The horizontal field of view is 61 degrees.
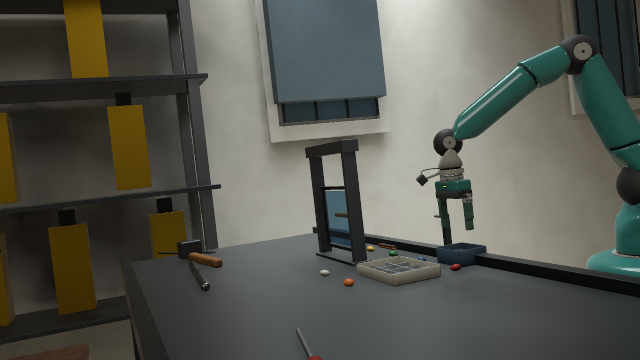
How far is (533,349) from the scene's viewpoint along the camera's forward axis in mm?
867

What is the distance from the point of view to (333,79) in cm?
364.1

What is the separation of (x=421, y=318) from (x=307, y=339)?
0.779 feet

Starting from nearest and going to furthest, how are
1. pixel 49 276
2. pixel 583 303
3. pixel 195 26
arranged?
pixel 583 303 < pixel 49 276 < pixel 195 26

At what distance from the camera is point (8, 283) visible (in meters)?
2.78

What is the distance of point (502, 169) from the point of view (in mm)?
4370

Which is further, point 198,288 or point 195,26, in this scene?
point 195,26

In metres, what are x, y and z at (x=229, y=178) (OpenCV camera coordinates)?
(-0.591, -0.010, 3.536)

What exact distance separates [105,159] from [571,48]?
2698 mm

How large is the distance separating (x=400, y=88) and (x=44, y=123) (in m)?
2.40

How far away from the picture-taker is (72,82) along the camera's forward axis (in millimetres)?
2657

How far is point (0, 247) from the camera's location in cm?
268.5

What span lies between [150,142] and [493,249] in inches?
107.72

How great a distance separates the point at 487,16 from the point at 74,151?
10.591ft

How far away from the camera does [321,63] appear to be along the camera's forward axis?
3.61 metres

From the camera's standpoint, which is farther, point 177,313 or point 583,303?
point 177,313

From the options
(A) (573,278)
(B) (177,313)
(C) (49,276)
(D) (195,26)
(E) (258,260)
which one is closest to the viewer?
(A) (573,278)

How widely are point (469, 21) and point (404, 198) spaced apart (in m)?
1.52

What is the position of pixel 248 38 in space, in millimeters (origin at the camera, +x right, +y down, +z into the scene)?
(-476, -941, 3601)

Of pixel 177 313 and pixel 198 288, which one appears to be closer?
pixel 177 313

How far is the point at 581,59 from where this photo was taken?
4.528ft

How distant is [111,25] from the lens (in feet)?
10.77

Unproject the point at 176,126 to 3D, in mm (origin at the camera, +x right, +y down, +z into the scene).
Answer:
(-905, -338, 3416)
